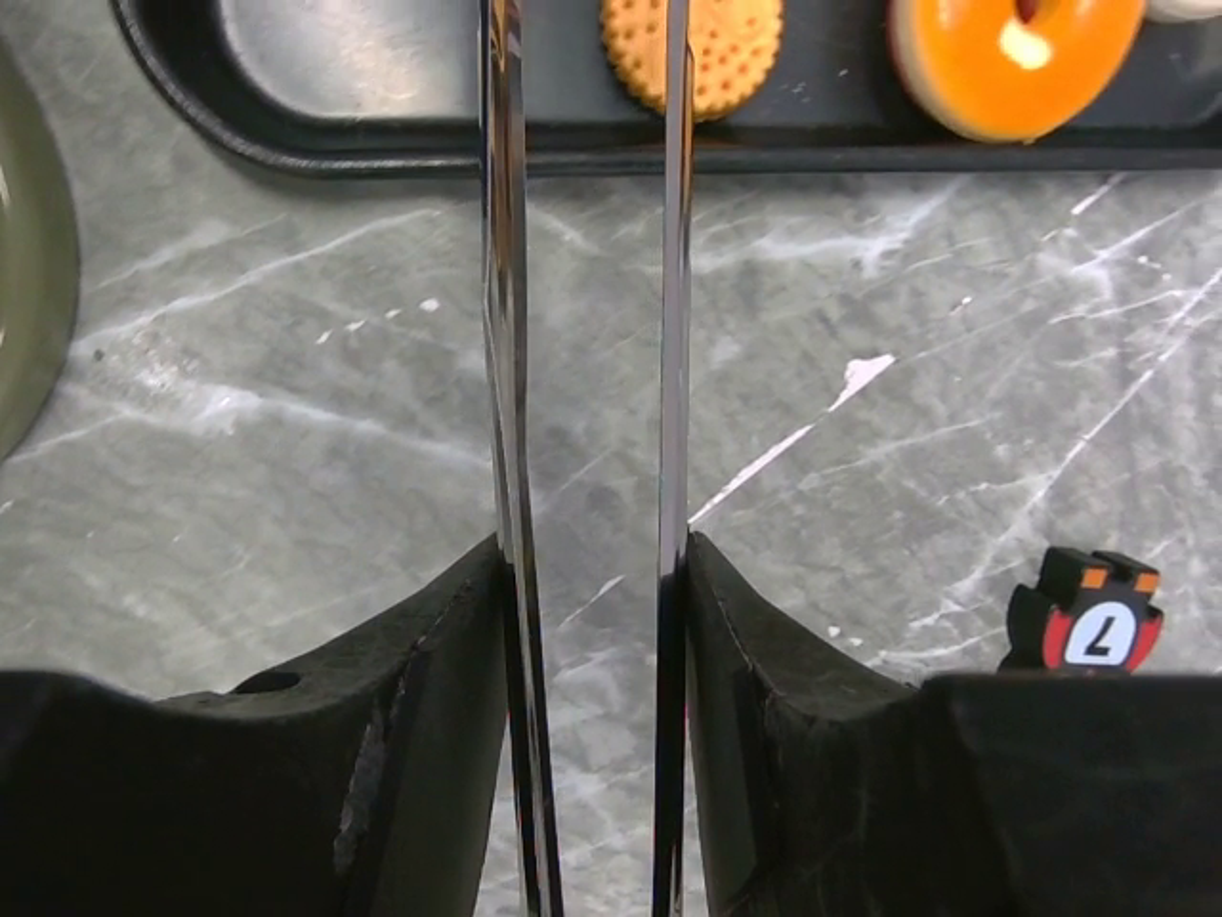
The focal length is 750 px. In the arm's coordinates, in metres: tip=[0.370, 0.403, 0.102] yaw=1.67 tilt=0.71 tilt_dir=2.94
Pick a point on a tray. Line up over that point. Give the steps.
Tray: pixel (312, 86)
Spot straight below the gripper: (546, 465)
Error right in the picture ~ -0.057 m
Error up in the picture ~ 0.101 m
Picture right, in the arm's axes = (cos(yaw), sin(yaw)) = (cos(1.67), sin(1.67)) = (-0.099, 0.995)
Picture up, in the arm's axes = (-sin(yaw), cos(yaw)) = (-0.995, -0.099)
Move = error right * picture right + error up * picture up = -0.057 * (-0.099, 0.995) + 0.101 * (-0.995, -0.099) = (-0.095, -0.067) m
Goal = tip + move = (0.370, 0.403) + (-0.095, -0.067) = (0.275, 0.336) m
Distance to move = sqrt((-0.095)**2 + (-0.067)**2) = 0.116 m
Already lined up (within 0.02 m)? 0.116 >= 0.02, so no
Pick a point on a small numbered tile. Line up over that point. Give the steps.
Small numbered tile: pixel (1089, 619)
Spot straight below the gripper: (546, 465)
Error right in the picture ~ 0.192 m
Error up in the picture ~ -0.065 m
Picture right, in the arm's axes = (cos(yaw), sin(yaw)) = (cos(1.67), sin(1.67)) = (-0.099, 0.995)
Picture up, in the arm's axes = (-sin(yaw), cos(yaw)) = (-0.995, -0.099)
Move = error right * picture right + error up * picture up = 0.192 * (-0.099, 0.995) + (-0.065) * (-0.995, -0.099) = (0.046, 0.197) m
Goal = tip + move = (0.370, 0.403) + (0.046, 0.197) = (0.416, 0.600) m
Distance to move = sqrt(0.046**2 + 0.197**2) = 0.202 m
Already lined up (within 0.02 m)? 0.202 >= 0.02, so no
